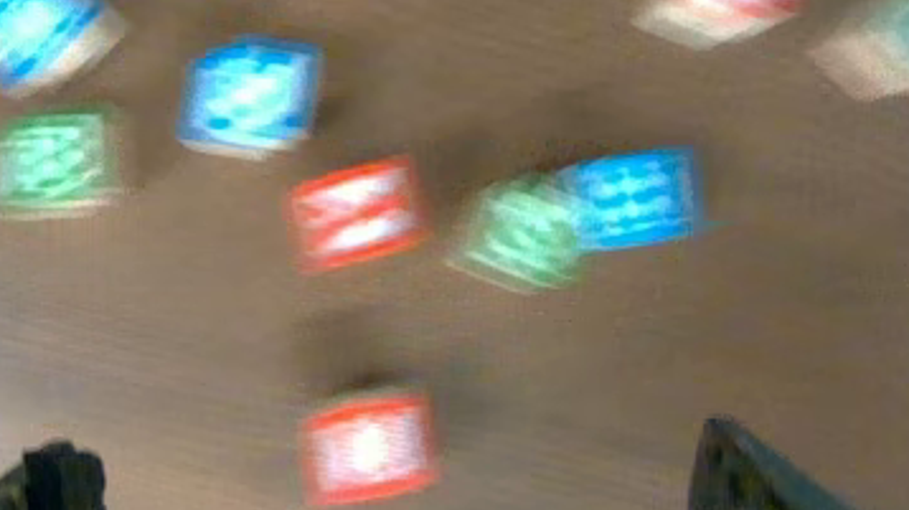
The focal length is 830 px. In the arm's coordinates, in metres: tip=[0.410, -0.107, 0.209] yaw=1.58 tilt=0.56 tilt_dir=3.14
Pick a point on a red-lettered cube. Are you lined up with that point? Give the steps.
Red-lettered cube: at (364, 435)
Spot straight below the gripper: (361, 341)
Error right in the image: about 0.002 m
Error up in the image: about -0.029 m
Image right, in the arm's axes = (cos(yaw), sin(yaw)) = (cos(1.58), sin(1.58)) = (-0.009, 1.000)
Image up, in the arm's axes = (-sin(yaw), cos(yaw)) = (-1.000, -0.009)
Move = error right * image right + error up * image up = 0.002 * (-0.009, 1.000) + (-0.029) * (-1.000, -0.009) = (0.029, 0.002) m
Target = tip + move = (0.410, -0.107) + (0.029, 0.002) = (0.439, -0.105) m
Length of the move = sqrt(0.029^2 + 0.002^2) = 0.029 m
Lined up (within 0.02 m)? 0.029 >= 0.02, so no
